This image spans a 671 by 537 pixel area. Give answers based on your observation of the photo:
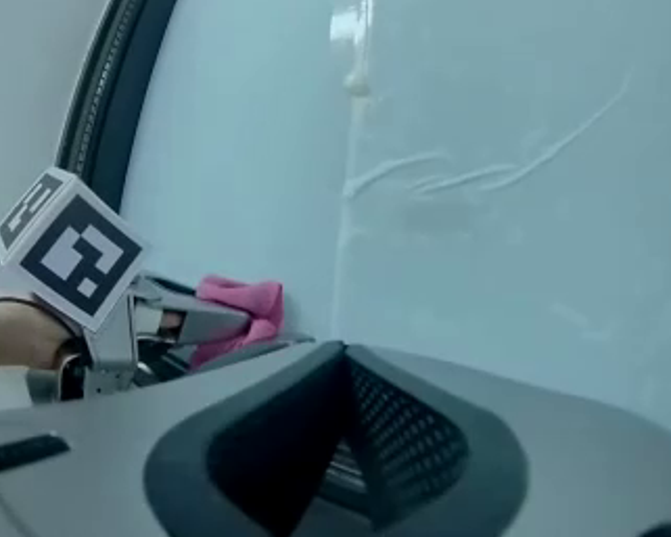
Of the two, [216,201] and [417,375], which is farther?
[216,201]

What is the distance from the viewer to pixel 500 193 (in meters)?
0.22

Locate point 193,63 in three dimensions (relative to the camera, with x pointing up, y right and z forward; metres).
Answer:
(0.286, -0.211, 0.368)

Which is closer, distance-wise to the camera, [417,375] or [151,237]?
[417,375]

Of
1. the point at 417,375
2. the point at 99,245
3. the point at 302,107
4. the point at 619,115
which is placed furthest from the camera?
the point at 302,107

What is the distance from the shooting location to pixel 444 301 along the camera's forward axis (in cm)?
24.5

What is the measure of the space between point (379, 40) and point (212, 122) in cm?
22.8

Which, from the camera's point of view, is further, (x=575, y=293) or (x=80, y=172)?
(x=80, y=172)

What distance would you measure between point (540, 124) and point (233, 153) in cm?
31.2

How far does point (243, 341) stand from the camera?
0.28 metres

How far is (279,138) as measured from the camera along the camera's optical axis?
1.008 feet

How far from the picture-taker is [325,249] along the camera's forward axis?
289 mm

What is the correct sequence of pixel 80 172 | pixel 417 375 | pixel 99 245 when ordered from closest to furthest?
pixel 417 375 → pixel 99 245 → pixel 80 172

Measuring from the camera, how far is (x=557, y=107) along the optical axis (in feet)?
0.64

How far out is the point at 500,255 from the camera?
224mm

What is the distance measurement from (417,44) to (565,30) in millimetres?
135

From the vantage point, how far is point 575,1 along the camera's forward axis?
171 mm

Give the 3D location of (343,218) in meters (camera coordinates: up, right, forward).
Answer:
(0.044, 0.008, 0.279)

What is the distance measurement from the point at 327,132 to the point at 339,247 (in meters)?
0.11

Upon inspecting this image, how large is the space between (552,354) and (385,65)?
0.928 feet

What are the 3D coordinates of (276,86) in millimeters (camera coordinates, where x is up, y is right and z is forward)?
(198, -66, 306)

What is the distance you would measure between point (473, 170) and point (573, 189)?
0.08 metres

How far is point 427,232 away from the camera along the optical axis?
0.25 meters
